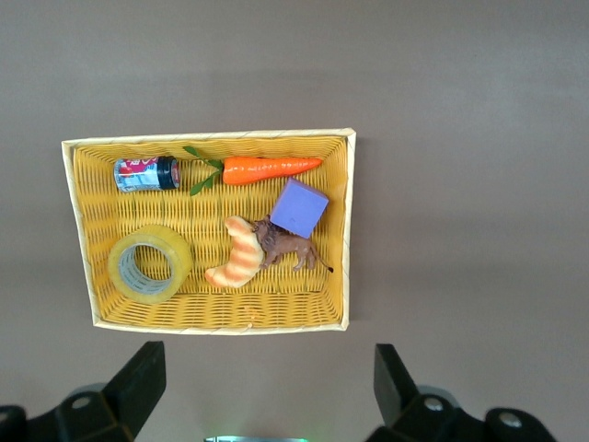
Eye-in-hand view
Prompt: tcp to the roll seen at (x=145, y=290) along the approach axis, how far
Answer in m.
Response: 0.374

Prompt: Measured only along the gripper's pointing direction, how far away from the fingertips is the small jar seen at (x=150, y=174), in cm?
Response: 33.8

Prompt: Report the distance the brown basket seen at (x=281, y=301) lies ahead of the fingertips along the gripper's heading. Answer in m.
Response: 0.398

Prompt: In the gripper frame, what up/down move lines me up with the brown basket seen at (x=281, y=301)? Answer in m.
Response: down 0.114

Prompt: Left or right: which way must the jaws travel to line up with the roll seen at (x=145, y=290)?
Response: left

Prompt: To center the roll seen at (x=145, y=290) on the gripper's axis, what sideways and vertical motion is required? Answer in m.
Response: left 0.217 / down 0.088

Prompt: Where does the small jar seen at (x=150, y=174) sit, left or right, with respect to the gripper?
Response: left

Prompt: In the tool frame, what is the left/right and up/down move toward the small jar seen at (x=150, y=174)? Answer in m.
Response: left 0.187 / up 0.087

